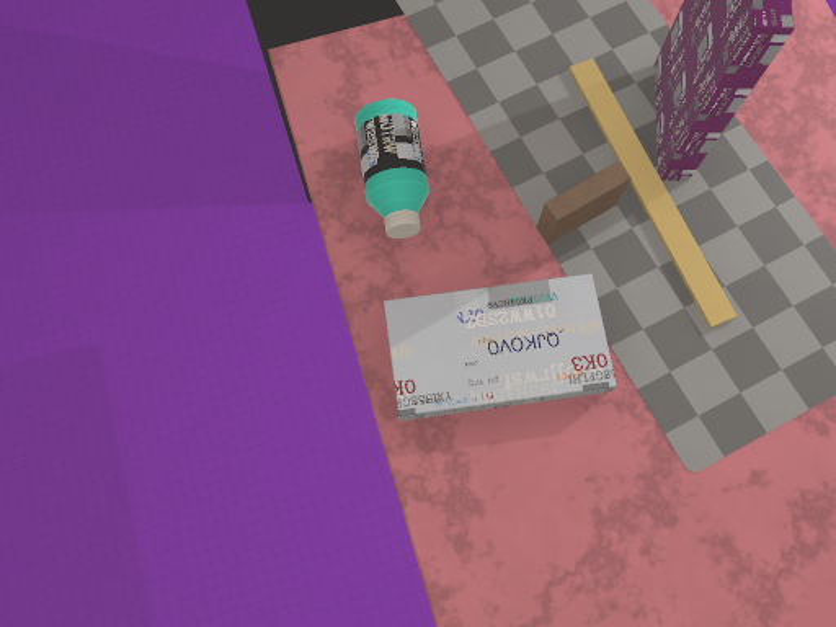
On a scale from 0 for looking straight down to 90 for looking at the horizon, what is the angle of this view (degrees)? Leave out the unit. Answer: 18
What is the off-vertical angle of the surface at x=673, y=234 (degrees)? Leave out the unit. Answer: 89
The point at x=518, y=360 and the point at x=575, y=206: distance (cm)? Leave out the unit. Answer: 14
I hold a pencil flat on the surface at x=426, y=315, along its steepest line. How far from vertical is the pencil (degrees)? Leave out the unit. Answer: 90
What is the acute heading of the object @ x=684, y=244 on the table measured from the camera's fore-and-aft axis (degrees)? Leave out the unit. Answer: 22
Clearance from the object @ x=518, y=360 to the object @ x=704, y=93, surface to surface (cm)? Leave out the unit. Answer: 12
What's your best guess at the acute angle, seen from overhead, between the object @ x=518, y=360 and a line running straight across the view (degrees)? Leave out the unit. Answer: 8
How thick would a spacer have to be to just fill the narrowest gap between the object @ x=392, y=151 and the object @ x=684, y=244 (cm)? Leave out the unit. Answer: 16
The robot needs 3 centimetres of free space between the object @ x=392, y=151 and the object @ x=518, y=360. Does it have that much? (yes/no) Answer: yes
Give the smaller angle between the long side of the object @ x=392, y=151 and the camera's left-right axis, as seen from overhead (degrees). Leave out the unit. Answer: 81
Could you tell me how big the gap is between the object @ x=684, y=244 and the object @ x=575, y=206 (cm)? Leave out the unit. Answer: 2
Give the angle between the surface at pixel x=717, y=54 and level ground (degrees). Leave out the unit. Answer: 90
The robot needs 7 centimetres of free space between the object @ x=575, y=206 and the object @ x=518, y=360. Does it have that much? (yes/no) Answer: no
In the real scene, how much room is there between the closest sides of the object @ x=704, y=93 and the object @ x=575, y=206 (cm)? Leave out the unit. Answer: 5
